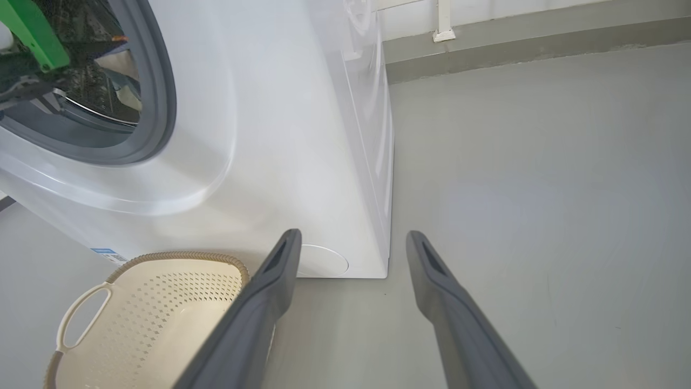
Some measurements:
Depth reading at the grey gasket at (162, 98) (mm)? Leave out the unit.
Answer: 242
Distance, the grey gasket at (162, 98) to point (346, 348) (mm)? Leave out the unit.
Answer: 388
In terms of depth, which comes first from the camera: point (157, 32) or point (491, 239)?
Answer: point (157, 32)
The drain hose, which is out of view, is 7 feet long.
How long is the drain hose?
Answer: 7 feet
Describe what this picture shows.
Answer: A robot gripper points down at a grey floor beside a white front-loading washing machine, with a cream basket in front of it.
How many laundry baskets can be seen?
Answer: Just one.
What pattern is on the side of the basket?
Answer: It has rows of small holes.
